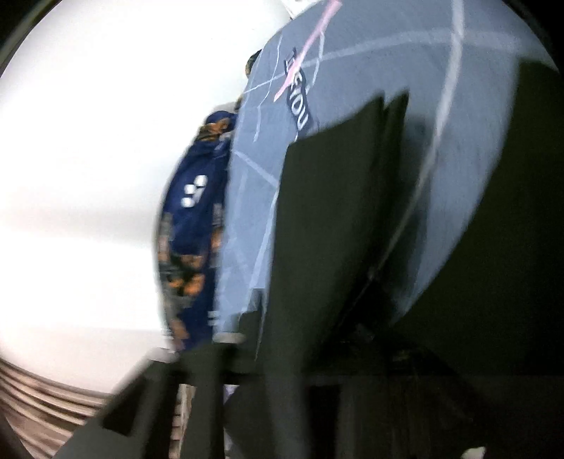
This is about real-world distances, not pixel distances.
(1) Kindly provide the distance between the spot at (323, 75) and the spot at (256, 202).
Solution: 13.7cm
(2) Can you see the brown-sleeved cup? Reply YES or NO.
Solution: NO
